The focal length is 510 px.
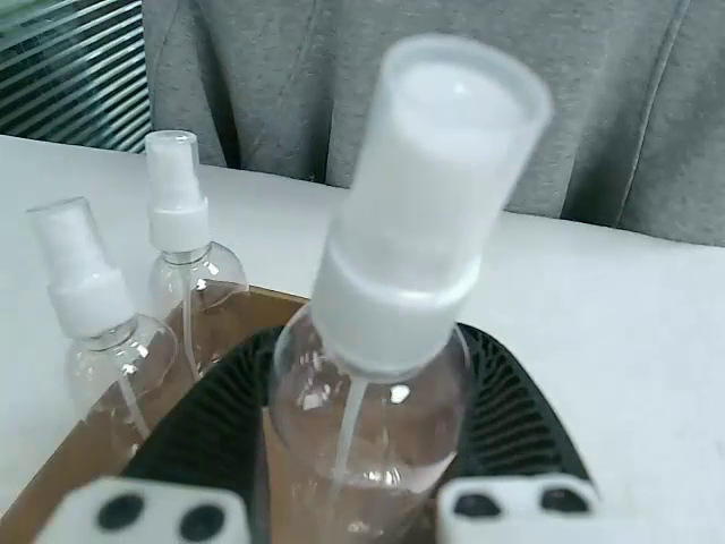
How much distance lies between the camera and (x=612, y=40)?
32.2cm

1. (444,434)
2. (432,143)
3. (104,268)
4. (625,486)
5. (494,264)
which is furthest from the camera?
(494,264)

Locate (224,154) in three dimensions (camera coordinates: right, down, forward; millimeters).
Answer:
(-142, -113, 492)

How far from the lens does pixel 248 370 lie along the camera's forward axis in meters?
0.108

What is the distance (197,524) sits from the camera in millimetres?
70

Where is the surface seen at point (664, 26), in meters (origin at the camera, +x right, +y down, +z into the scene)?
(0.176, -0.148, 0.308)

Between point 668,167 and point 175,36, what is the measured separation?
393 mm

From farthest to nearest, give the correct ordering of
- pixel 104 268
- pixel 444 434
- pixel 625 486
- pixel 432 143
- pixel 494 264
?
pixel 494 264 > pixel 625 486 > pixel 104 268 > pixel 444 434 > pixel 432 143

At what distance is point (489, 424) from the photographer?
3.69 inches

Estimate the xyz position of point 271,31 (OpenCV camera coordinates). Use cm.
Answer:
(-7.3, -17.5, 37.2)

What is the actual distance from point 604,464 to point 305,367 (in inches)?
8.22

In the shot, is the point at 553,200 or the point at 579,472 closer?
the point at 579,472

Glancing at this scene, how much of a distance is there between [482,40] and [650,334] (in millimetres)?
213

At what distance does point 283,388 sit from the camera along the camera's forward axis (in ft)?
0.357

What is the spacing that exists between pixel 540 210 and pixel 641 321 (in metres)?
0.123

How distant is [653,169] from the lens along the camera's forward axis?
0.363 meters

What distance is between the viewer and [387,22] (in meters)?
0.335

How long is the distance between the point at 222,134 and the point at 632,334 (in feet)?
1.249

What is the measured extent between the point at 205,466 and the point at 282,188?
36.9 cm

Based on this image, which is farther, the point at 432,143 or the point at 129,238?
the point at 129,238

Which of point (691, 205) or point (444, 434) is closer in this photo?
point (444, 434)

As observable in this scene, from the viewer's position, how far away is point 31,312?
0.322 m

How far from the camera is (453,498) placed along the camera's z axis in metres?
0.074
